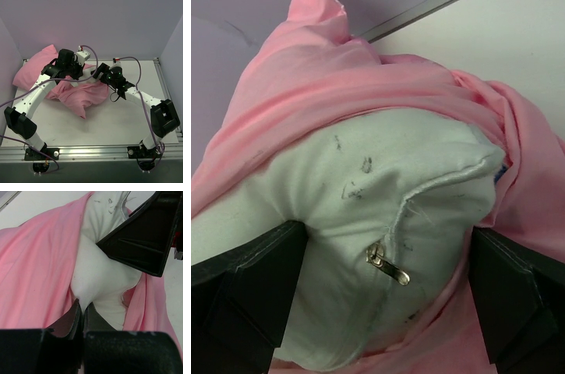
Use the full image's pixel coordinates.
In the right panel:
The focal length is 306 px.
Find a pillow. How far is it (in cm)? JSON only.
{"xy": [368, 187], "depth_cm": 10.9}
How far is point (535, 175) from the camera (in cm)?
13.1
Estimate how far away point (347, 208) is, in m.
0.11
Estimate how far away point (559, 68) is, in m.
0.27
